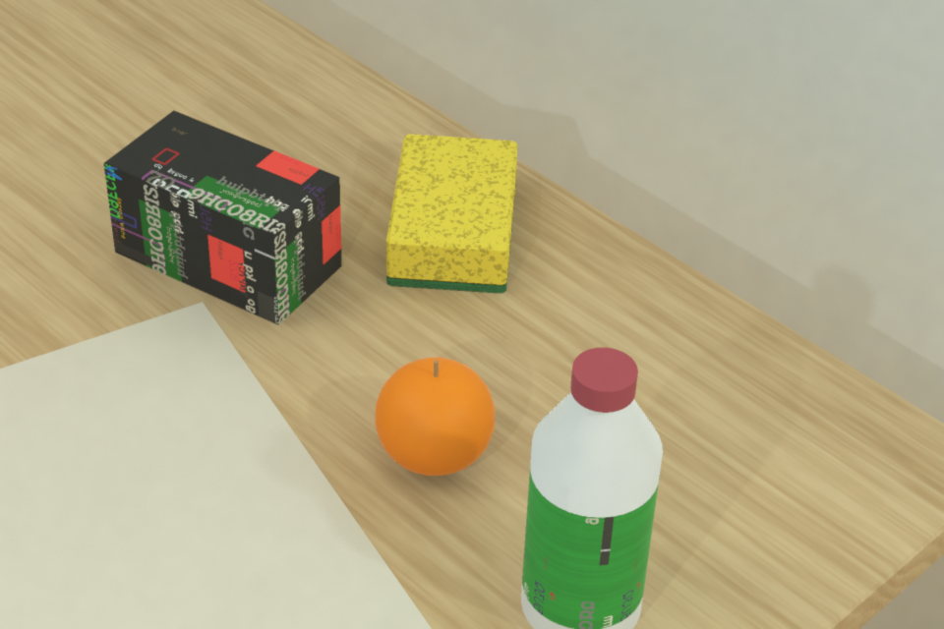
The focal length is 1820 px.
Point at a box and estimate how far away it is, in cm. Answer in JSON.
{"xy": [225, 215], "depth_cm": 105.7}
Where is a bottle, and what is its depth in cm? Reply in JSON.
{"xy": [591, 501], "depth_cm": 84.1}
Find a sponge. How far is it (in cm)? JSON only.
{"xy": [452, 214], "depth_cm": 111.7}
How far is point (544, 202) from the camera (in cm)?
118.9
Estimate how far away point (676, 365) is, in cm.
107.3
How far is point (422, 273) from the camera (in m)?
1.111
